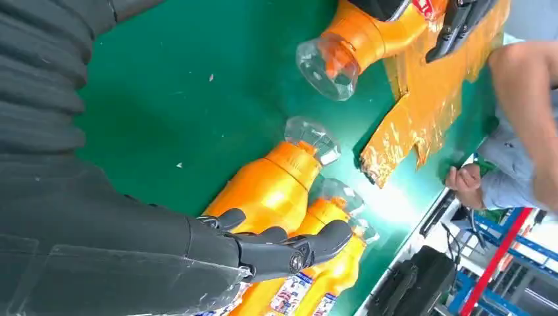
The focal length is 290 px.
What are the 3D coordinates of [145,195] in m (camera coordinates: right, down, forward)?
(-0.115, 0.030, 0.241)

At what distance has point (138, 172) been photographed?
23.0 centimetres

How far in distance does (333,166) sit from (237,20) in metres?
0.241

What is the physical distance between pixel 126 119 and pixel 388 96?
36.3 centimetres

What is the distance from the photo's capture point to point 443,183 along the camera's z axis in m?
0.801

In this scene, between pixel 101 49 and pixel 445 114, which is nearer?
pixel 101 49

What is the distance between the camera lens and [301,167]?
10.77 inches

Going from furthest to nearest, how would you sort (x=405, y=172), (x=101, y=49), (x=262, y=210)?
(x=405, y=172) > (x=262, y=210) > (x=101, y=49)

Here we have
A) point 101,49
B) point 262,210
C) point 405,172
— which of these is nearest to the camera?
point 101,49

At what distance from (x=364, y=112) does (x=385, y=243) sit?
0.410 meters

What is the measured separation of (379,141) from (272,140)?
22.2 cm

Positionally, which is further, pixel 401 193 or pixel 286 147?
pixel 401 193

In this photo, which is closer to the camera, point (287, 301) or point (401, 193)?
point (287, 301)

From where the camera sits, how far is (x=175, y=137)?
9.40 inches

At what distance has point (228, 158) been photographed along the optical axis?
0.927 feet

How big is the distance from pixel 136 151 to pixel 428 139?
0.558 metres

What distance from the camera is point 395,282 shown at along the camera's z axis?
771mm

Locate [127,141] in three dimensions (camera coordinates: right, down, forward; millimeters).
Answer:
(-115, -14, 215)

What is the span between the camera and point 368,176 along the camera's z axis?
48.9cm

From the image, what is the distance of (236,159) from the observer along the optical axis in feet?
0.953

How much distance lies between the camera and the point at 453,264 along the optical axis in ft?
2.877

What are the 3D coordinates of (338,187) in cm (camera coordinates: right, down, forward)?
(7.7, 3.6, 37.3)

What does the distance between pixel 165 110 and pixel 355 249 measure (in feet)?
1.107
